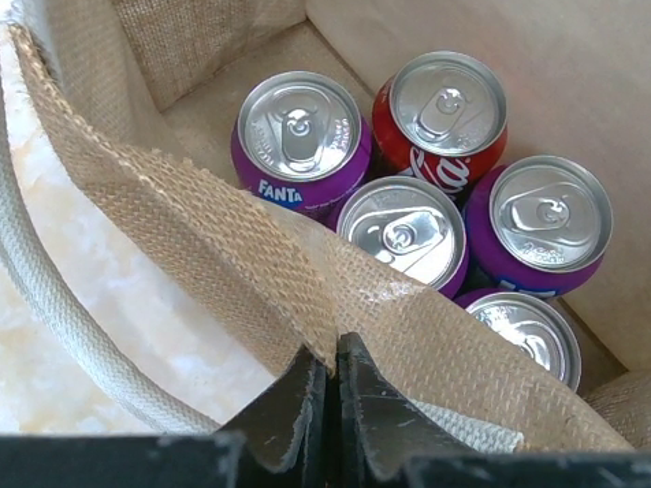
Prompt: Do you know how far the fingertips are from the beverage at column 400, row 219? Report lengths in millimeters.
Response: 91 millimeters

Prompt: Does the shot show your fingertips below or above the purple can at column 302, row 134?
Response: Below

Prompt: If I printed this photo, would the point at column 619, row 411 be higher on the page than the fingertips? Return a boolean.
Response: False

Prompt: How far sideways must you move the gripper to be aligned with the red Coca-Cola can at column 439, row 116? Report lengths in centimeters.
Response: 4.5 centimeters right

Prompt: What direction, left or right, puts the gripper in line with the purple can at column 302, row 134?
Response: Left

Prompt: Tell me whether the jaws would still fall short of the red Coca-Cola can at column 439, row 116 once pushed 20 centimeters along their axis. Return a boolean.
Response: False

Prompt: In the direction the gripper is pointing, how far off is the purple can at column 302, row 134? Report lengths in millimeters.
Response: 117 millimeters

